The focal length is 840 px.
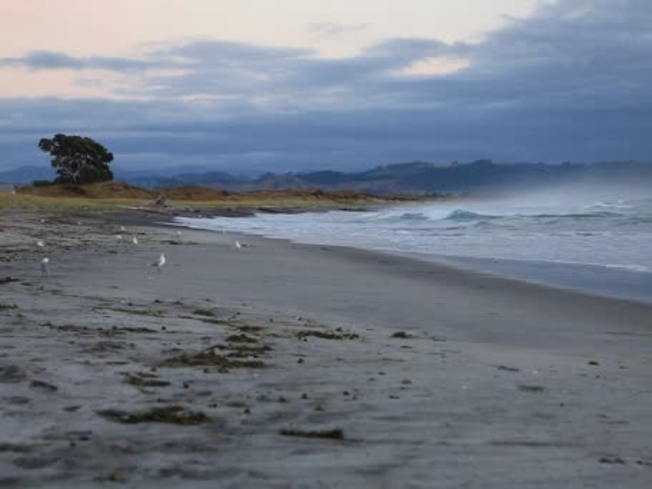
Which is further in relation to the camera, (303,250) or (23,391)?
(303,250)

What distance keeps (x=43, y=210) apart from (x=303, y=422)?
39076mm

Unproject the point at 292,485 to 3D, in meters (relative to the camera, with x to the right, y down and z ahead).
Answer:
(-0.15, 1.06, 3.71)

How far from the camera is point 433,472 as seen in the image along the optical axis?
3955 mm

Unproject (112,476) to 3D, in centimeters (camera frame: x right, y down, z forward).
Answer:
(-93, 102, 369)

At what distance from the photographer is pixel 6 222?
27.5 meters

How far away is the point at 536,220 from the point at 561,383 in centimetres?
3544

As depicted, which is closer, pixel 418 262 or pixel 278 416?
pixel 278 416

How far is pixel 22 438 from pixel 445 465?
6.76ft

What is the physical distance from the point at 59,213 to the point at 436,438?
122 feet

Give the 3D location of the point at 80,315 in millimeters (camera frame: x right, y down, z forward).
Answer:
(-2418, 698, 8340)

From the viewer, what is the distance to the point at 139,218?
40849 millimetres

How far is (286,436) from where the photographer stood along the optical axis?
14.5 feet

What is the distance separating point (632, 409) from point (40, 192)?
6252 centimetres

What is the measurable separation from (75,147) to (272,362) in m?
77.2

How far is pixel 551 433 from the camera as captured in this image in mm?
4682

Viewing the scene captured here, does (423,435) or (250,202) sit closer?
(423,435)

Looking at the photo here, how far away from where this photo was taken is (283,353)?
22.3 feet

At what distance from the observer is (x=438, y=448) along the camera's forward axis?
14.2 feet

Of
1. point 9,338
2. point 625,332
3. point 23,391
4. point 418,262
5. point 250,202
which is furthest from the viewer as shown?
point 250,202

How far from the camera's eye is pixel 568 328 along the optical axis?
992cm

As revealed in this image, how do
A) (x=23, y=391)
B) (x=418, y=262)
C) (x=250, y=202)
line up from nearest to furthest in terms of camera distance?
(x=23, y=391) → (x=418, y=262) → (x=250, y=202)

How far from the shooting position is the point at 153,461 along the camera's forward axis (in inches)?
154
